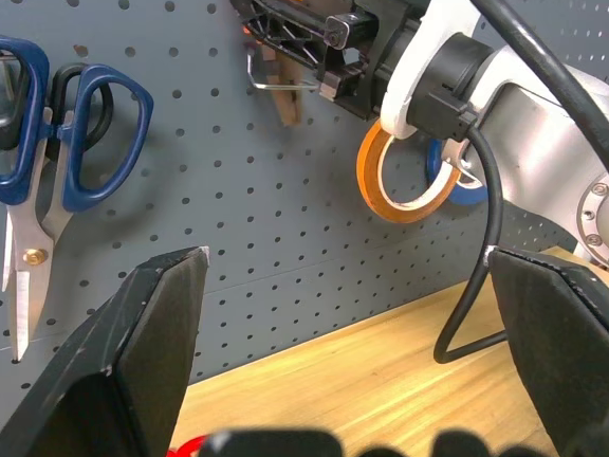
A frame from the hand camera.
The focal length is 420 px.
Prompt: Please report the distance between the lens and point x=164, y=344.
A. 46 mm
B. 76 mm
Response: B

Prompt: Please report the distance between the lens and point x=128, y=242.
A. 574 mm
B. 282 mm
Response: B

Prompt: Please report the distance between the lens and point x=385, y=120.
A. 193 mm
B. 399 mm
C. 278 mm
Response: A

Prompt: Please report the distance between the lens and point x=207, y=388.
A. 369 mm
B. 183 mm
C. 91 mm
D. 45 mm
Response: A

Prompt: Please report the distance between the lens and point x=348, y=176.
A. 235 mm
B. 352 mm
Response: B

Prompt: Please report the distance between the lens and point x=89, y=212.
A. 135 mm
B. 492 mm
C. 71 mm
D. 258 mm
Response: D

